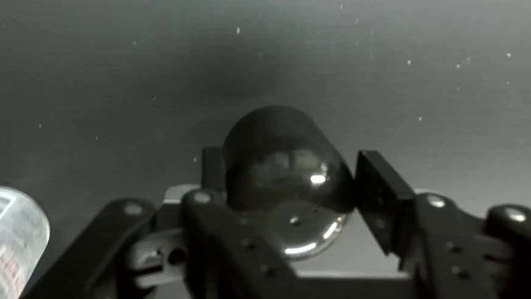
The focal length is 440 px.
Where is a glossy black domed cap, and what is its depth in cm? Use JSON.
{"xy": [289, 177], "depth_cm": 16.3}
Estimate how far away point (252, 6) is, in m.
0.212
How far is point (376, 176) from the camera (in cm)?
14.6
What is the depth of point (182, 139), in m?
0.237
